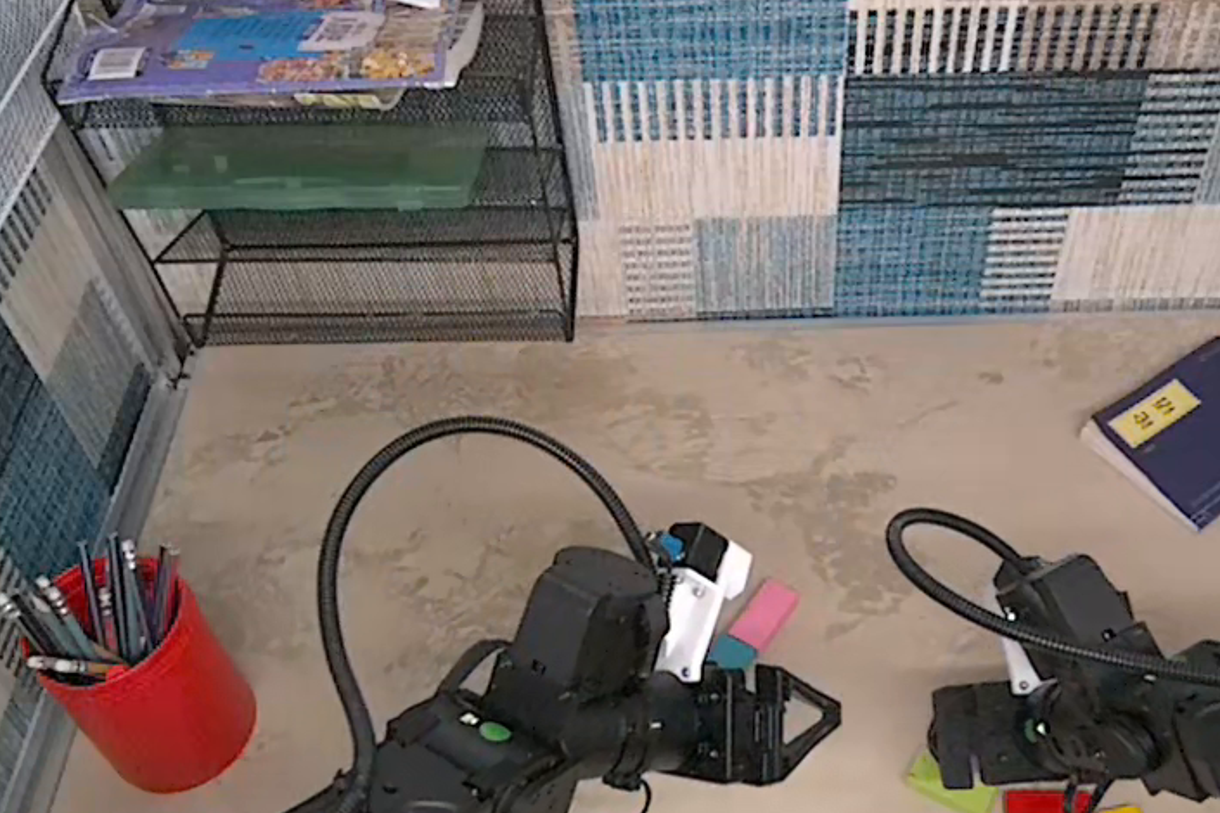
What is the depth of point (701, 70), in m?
1.068
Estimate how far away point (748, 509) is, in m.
1.105
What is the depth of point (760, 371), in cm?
120.6
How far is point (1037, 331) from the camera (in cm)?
123.6
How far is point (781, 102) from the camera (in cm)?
109.9
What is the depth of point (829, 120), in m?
1.107
